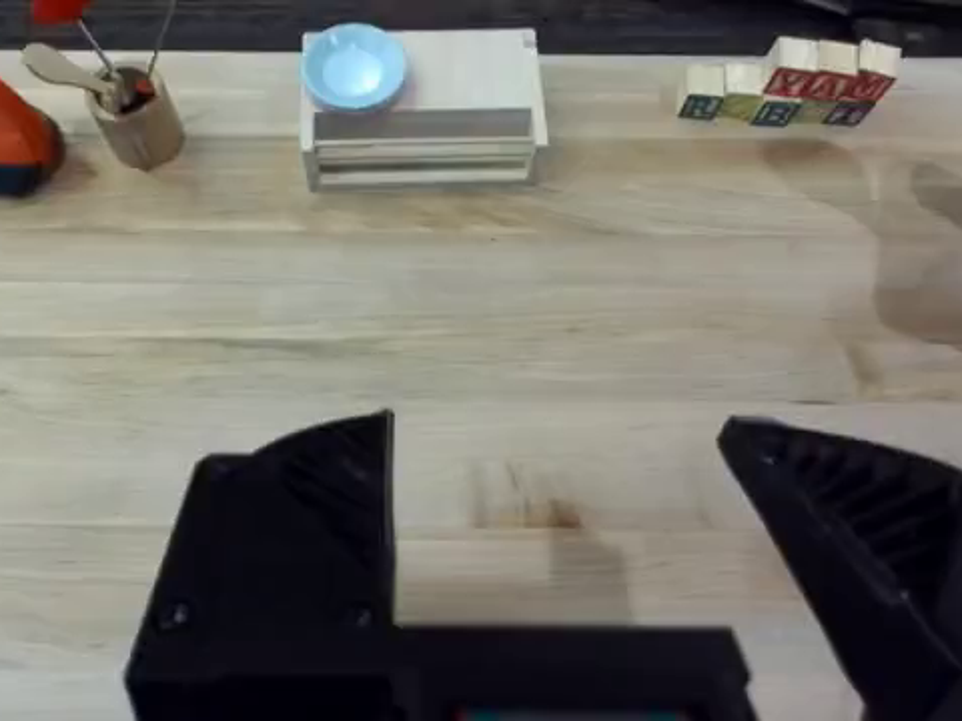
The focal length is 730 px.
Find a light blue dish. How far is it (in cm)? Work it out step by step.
Location: (355, 59)
Opposite edges: (301, 68), (405, 68)
Size in the image = 405 - 301 = 104 px
Physical size ≈ 7.8 cm
Depth = focal length · physical size / size in the image = 730 · 7.8 / 104 = 54.8 cm
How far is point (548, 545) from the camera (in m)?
0.49
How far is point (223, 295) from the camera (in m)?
0.56
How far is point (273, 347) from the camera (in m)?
0.54
